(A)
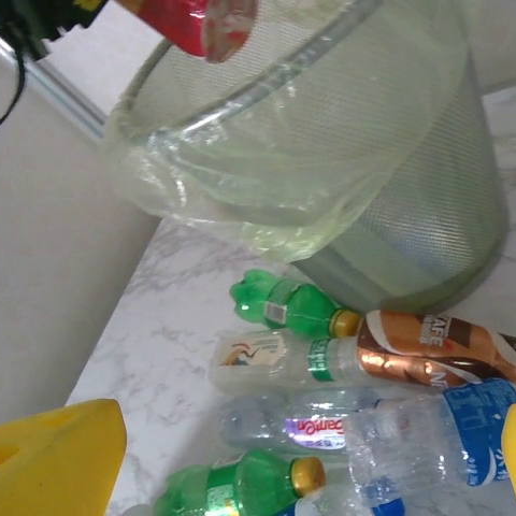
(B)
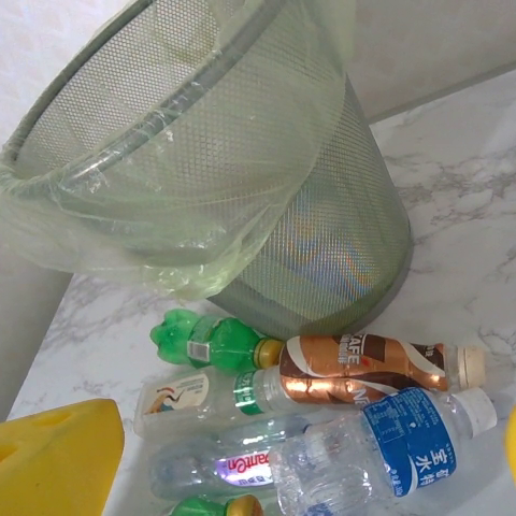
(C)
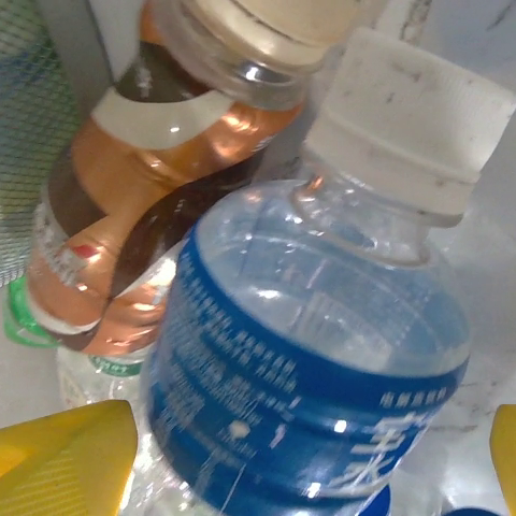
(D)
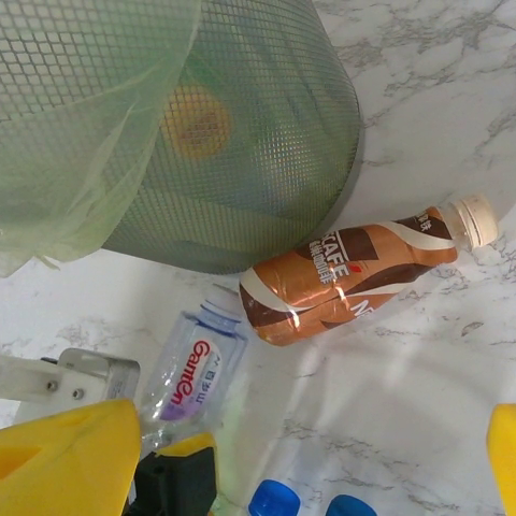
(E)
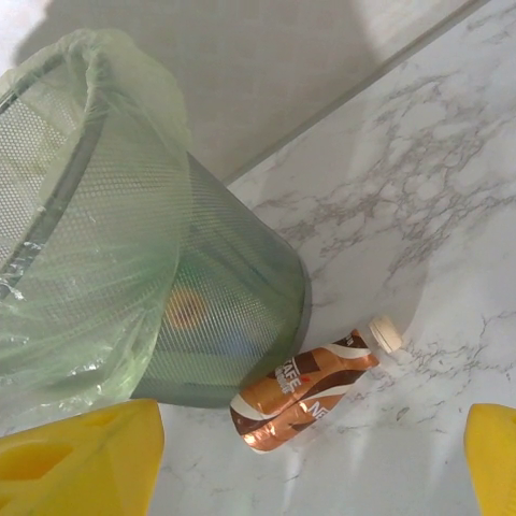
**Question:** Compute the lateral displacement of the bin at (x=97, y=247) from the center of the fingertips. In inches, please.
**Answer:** 4.9in to the left

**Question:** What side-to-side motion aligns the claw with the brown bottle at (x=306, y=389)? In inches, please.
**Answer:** 0.3in to the left

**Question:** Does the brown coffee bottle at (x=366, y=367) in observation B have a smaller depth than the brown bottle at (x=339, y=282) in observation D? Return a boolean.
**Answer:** False

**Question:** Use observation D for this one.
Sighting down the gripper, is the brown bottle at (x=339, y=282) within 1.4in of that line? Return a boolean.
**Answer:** False

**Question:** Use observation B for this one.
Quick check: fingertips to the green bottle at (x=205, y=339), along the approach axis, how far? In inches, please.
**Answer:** 11.3in

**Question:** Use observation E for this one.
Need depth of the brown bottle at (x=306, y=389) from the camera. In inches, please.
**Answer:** 14.1in

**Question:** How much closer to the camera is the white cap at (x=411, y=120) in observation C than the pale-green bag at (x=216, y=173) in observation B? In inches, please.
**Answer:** 6.8in

